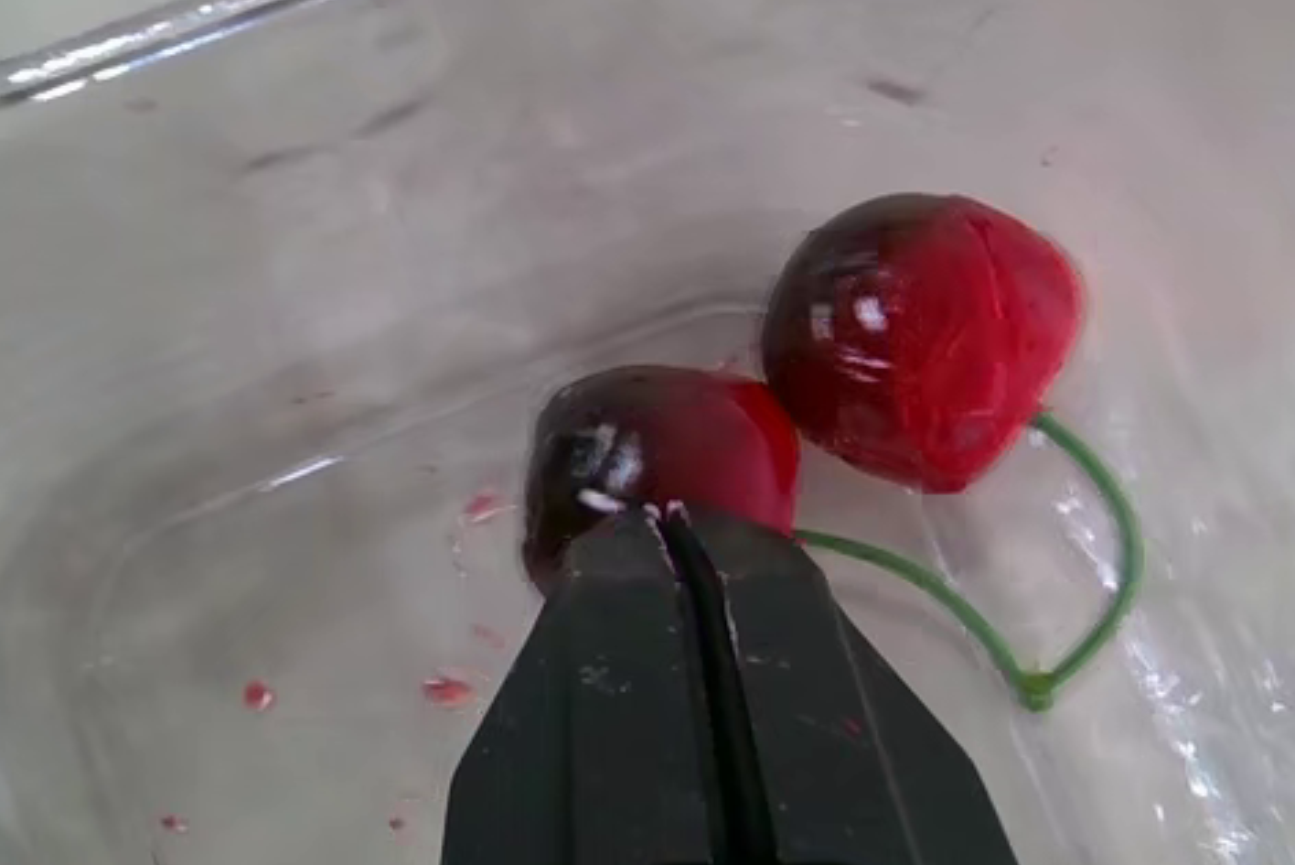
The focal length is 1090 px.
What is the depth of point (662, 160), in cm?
13.4
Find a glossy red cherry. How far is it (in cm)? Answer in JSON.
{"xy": [928, 314], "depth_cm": 11.0}
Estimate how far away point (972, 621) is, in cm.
12.8
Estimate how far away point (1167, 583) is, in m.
0.130
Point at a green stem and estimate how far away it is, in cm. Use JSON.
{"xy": [1038, 685], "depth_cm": 12.8}
